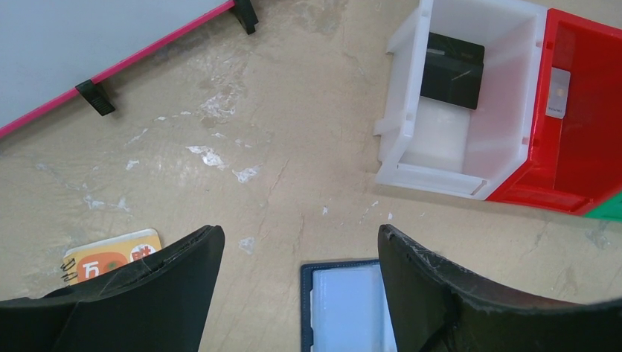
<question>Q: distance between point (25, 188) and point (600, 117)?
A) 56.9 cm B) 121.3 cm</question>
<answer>A)</answer>
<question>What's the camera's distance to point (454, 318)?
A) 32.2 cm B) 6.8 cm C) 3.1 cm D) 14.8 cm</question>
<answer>B)</answer>
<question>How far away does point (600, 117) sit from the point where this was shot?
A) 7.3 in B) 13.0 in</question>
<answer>B)</answer>
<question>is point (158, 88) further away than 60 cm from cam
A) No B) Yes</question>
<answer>A)</answer>
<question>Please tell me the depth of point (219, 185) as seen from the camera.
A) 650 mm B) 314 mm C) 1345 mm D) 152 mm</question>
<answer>B)</answer>
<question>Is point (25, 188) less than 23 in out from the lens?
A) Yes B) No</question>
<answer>A)</answer>
